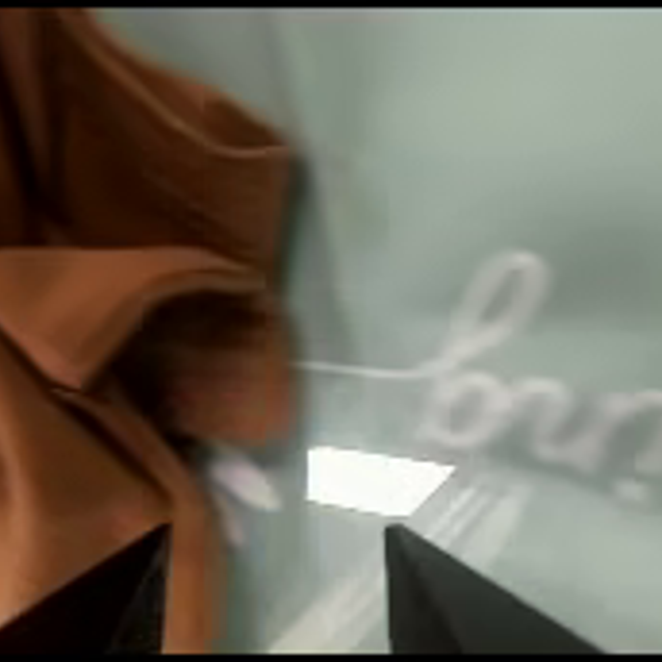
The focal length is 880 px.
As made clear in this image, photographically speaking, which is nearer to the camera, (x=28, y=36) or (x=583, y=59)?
(x=583, y=59)

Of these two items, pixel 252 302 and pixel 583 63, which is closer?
pixel 583 63

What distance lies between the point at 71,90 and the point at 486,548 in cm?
13.4

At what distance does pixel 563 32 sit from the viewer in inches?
5.31

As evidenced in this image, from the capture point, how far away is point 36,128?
8.01 inches

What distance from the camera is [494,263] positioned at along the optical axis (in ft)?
0.51

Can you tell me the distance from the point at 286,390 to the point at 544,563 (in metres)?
0.07

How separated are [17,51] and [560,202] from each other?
0.12m

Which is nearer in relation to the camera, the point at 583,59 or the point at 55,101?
the point at 583,59

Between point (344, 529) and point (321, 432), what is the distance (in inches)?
1.01

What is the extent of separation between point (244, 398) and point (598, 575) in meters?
0.08

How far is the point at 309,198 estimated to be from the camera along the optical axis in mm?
173

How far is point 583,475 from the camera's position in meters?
0.16

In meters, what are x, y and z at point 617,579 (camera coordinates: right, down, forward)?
(0.053, 0.046, 0.166)

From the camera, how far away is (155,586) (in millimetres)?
169

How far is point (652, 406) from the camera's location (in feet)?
0.49

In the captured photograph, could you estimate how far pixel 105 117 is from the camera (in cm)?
19.3

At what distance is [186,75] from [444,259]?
0.215ft

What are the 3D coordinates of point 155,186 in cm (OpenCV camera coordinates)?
(-3.8, -3.2, 19.3)

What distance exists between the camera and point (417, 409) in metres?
0.18

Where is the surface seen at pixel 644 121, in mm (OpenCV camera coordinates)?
(45, -30, 133)
